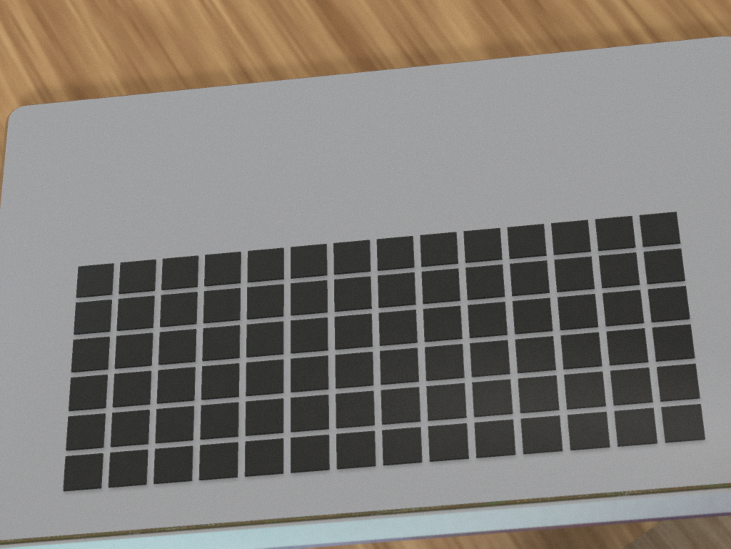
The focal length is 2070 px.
The actual distance between the spot at pixel [520, 61] and the laptop @ [370, 304] is close to 0.144 m.
The actual distance between the spot at pixel [122, 477] and the spot at pixel [477, 86] is close to 0.243 m.
The actual distance between the spot at pixel [247, 85] and the spot at pixel [305, 409] is close to 0.178 m.
The actual distance between the spot at pixel [313, 320] and the spot at pixel [254, 349] is close to 0.028 m.
Measured from the camera, the laptop @ [370, 304] is 0.885 m away.
The estimated depth of the spot at pixel [305, 409] from the camera is 0.861 m.
